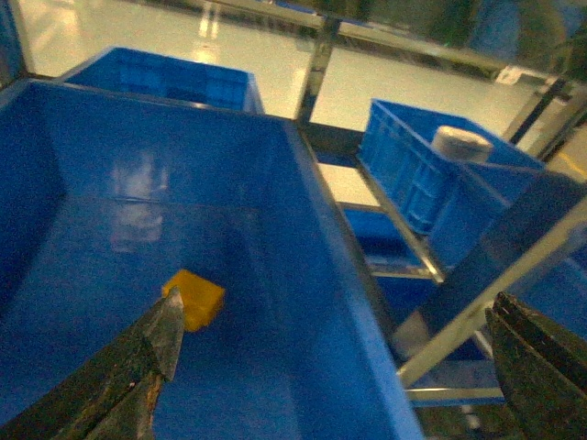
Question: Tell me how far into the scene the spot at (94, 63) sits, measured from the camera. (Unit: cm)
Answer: 70.6 centimeters

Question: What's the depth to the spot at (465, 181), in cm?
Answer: 62.2 centimeters

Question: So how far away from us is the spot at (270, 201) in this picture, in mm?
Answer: 569 millimeters

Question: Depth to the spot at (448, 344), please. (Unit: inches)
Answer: 13.7 inches

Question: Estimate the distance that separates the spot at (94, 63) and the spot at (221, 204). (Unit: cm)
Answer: 39.0 centimeters

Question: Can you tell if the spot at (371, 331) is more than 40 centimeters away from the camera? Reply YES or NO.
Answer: NO

